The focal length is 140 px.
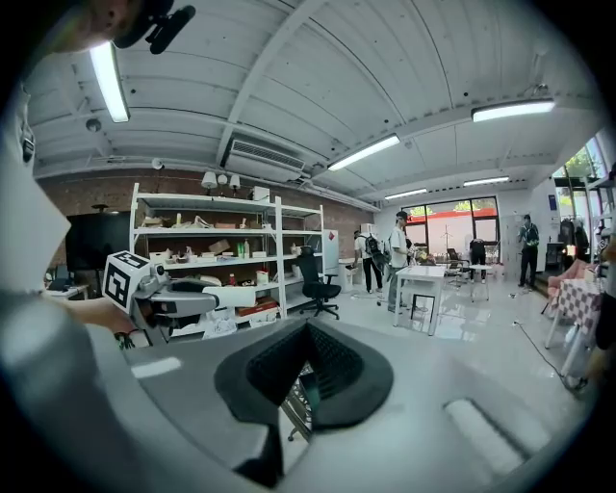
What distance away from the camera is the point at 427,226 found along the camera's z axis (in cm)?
428.2

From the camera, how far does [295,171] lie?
2514 millimetres

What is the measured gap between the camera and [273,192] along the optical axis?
289.5cm

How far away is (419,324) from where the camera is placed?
1.653 meters

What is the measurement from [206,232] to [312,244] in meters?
2.016

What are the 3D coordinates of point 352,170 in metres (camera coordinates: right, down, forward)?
(1.040, -1.756, 3.090)

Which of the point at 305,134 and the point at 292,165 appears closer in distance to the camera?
the point at 305,134

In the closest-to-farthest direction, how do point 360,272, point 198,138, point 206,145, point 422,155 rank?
point 198,138 → point 206,145 → point 422,155 → point 360,272

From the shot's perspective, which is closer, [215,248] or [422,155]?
[215,248]

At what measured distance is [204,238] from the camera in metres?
2.015

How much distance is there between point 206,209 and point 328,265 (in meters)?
2.504

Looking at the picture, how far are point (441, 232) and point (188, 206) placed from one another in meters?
6.653

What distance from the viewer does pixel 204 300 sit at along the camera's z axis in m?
0.178

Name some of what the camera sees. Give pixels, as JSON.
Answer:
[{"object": "box", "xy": [310, 388]}]

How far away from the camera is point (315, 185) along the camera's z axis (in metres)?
3.065

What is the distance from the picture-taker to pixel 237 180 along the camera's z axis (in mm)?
1893

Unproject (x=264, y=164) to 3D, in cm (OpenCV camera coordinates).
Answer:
(-72.1, -134.1, 213.9)

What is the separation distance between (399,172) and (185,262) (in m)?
4.511
